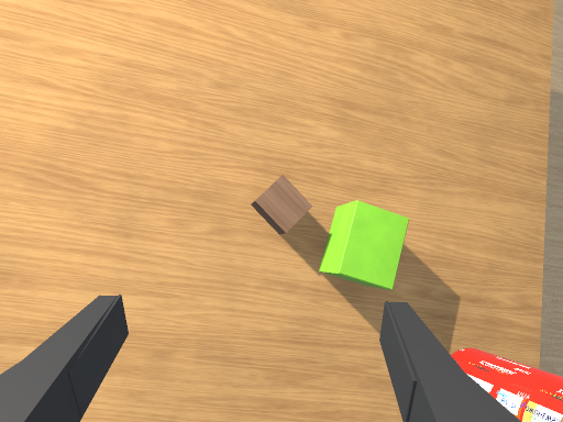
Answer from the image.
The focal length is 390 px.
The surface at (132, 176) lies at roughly 30 cm from the camera.
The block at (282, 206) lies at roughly 30 cm from the camera.
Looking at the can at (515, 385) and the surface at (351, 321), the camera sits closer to the can at (515, 385).
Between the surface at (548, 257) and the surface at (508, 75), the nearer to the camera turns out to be the surface at (508, 75).
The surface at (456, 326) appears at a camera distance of 35 cm.
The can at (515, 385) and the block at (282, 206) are 20 cm apart.
